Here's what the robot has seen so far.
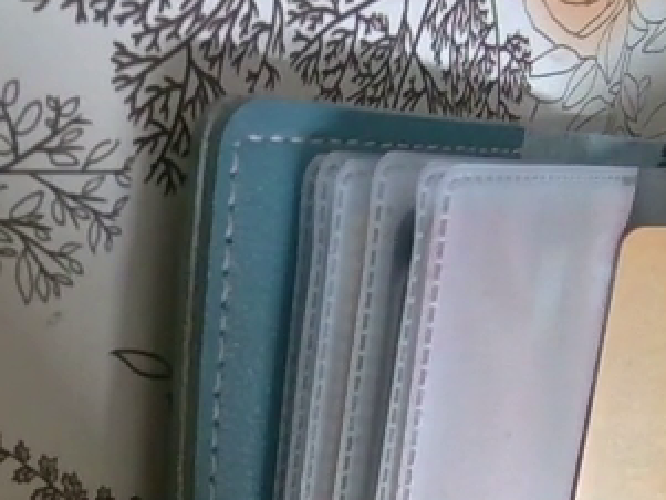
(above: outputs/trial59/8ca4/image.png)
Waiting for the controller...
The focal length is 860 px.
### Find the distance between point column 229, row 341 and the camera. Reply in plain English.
From where the picture was taken, point column 229, row 341 is about 8.1 cm away.

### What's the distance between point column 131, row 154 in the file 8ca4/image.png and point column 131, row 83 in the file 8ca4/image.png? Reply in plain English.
Taking depth into account, point column 131, row 154 in the file 8ca4/image.png and point column 131, row 83 in the file 8ca4/image.png are 0.6 cm apart.

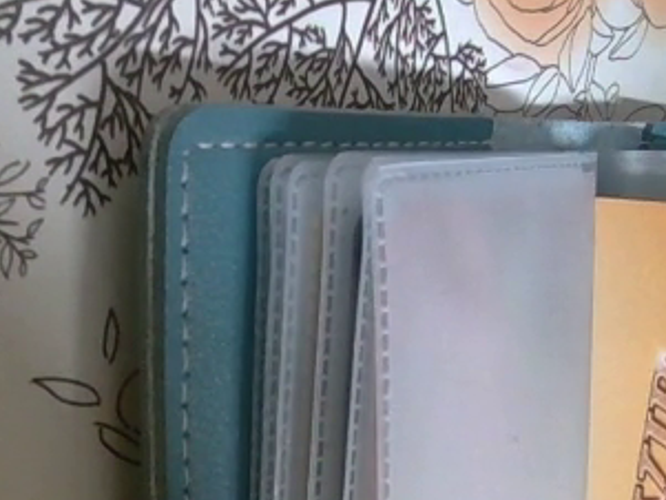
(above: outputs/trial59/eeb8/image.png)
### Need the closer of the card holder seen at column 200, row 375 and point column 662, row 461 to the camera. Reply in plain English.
In the depth comparison of the card holder seen at column 200, row 375 and point column 662, row 461, the closer one is the card holder seen at column 200, row 375.

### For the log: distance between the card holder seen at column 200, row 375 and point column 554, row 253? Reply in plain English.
Between the card holder seen at column 200, row 375 and point column 554, row 253, the distance is 4.9 cm.

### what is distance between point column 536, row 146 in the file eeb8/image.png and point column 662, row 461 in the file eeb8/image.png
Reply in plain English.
Measured in 3D, the distance from point column 536, row 146 in the file eeb8/image.png to point column 662, row 461 in the file eeb8/image.png is 5.4 cm.

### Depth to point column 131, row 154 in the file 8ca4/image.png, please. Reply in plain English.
Along the camera's viewing axis, point column 131, row 154 in the file 8ca4/image.png is 7.9 cm out.

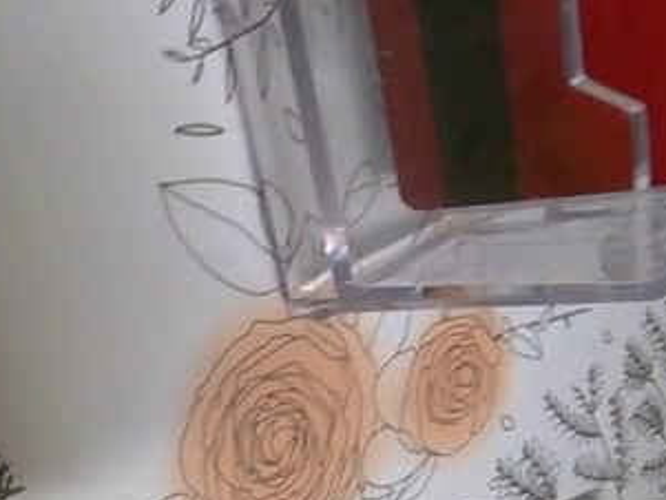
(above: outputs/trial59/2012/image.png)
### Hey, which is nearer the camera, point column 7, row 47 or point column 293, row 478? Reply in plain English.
Of point column 7, row 47 and point column 293, row 478, the lower depth value goes to point column 7, row 47.

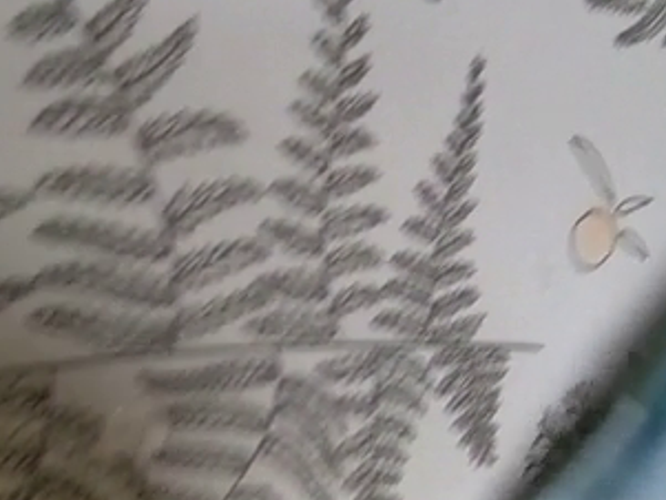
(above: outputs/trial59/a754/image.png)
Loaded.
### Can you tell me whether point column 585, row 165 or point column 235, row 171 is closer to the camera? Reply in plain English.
When point column 585, row 165 and point column 235, row 171 are compared by distance to the camera, the closer is point column 235, row 171.

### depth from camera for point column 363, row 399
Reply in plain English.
The distance from the camera to point column 363, row 399 comes out to 10.0 cm.

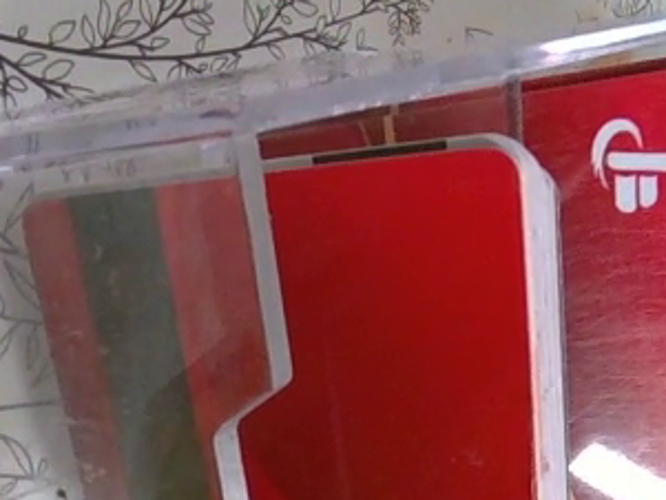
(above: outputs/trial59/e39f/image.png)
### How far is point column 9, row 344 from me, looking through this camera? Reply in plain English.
The range from the camera to point column 9, row 344 is 10.2 cm.

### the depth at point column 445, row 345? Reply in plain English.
As far as I can tell, point column 445, row 345 is 8.9 cm from the camera.

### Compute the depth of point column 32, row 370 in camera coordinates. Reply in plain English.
From the viewpoint of this photo, point column 32, row 370 is 10.4 cm away.

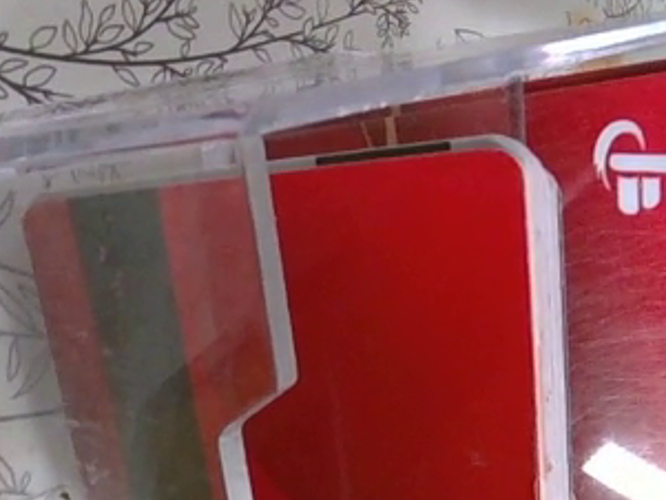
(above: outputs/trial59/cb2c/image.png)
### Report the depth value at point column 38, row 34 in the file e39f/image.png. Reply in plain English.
Point column 38, row 34 in the file e39f/image.png lies at roughly 10.5 cm from the camera.

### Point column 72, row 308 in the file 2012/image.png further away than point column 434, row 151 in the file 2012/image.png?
no

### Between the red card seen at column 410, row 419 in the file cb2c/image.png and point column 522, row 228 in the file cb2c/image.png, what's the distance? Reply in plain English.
Taking depth into account, the red card seen at column 410, row 419 in the file cb2c/image.png and point column 522, row 228 in the file cb2c/image.png are 2.1 cm apart.

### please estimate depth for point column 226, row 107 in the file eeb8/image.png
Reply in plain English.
The image puts point column 226, row 107 in the file eeb8/image.png at a depth of 8.2 cm.

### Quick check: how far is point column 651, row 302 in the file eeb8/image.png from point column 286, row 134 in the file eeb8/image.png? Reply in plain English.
Measured point to point, point column 651, row 302 in the file eeb8/image.png and point column 286, row 134 in the file eeb8/image.png are 6.8 cm apart.

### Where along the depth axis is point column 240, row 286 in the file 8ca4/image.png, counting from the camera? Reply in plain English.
The z-distance from the camera to point column 240, row 286 in the file 8ca4/image.png is 8.1 cm.

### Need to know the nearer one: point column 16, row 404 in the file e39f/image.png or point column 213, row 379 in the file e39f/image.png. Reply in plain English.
Comparing point column 16, row 404 in the file e39f/image.png with point column 213, row 379 in the file e39f/image.png, the nearer to the camera is point column 213, row 379 in the file e39f/image.png.

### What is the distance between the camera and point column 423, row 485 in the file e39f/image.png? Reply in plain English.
Point column 423, row 485 in the file e39f/image.png is at a depth of 9.1 cm.

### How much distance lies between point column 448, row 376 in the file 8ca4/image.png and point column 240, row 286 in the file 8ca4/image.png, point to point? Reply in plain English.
The real-world distance between point column 448, row 376 in the file 8ca4/image.png and point column 240, row 286 in the file 8ca4/image.png is approximately 2.7 cm.

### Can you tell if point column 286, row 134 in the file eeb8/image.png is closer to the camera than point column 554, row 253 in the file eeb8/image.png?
yes

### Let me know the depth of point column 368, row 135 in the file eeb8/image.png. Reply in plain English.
As far as I can tell, point column 368, row 135 in the file eeb8/image.png is 9.7 cm from the camera.

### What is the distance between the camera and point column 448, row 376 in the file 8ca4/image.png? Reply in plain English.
Seen from the camera, point column 448, row 376 in the file 8ca4/image.png lies at a depth of 9.4 cm.

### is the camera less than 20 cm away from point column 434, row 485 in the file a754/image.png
yes

